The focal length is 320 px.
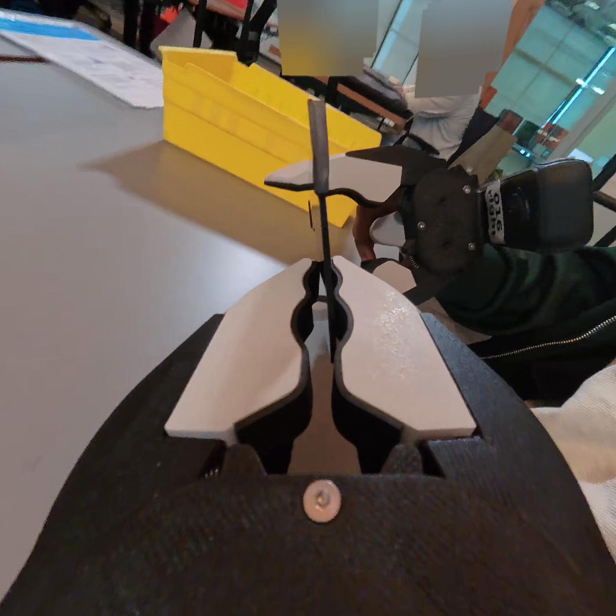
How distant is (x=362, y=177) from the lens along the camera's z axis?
8.04 inches

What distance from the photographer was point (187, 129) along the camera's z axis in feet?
1.301

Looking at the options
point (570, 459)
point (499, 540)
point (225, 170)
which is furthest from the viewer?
point (225, 170)

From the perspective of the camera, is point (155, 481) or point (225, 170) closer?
point (155, 481)

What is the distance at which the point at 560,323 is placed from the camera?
0.340m

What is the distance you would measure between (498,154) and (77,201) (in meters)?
4.737

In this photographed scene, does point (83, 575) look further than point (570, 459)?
No

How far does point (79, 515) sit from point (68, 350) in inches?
6.65

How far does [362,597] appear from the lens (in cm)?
4.3

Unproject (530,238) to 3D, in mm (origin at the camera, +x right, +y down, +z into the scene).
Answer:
(113, -36, 152)

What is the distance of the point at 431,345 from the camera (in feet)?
0.271

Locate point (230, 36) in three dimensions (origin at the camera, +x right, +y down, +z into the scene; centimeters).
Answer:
(-79.7, -283.4, 314.0)

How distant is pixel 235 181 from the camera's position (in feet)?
1.371

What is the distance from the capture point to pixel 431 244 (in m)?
0.214

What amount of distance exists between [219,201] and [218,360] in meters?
0.325

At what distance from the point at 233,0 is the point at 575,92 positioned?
16.695 feet

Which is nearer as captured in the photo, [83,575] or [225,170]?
[83,575]

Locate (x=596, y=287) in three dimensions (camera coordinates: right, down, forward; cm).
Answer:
(32.5, -2.5, 33.5)

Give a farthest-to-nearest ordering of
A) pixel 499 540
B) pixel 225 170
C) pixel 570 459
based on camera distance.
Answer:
1. pixel 225 170
2. pixel 570 459
3. pixel 499 540

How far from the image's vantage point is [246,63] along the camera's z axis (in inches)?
130.86

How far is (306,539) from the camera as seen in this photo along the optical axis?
4.9cm

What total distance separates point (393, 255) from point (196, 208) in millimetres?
263
